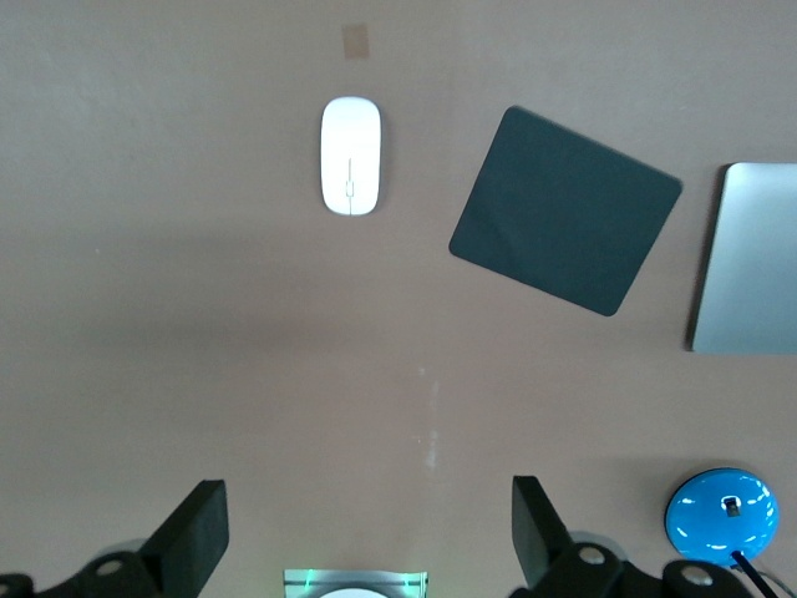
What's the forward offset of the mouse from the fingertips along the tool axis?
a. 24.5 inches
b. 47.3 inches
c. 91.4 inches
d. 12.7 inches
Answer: d.
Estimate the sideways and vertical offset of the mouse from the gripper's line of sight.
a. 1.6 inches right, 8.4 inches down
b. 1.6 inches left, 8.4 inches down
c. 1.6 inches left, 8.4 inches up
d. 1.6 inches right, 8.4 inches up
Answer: c.
